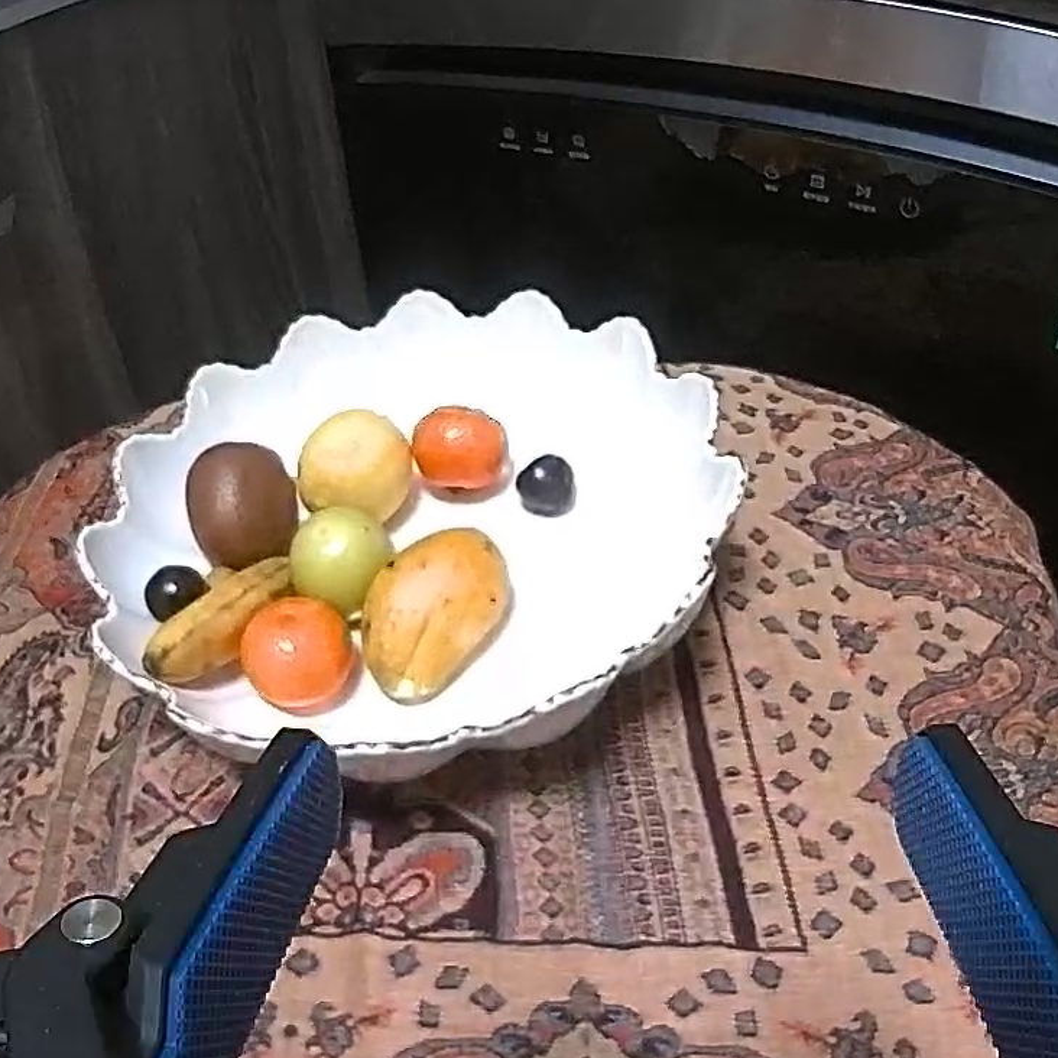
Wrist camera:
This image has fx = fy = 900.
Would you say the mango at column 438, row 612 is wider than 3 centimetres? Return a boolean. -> true
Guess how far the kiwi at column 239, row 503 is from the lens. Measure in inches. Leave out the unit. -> 14.8
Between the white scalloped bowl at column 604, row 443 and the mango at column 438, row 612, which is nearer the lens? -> mango
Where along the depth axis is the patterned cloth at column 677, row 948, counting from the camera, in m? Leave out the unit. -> 0.269
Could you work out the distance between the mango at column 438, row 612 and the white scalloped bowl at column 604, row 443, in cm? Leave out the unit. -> 13.2
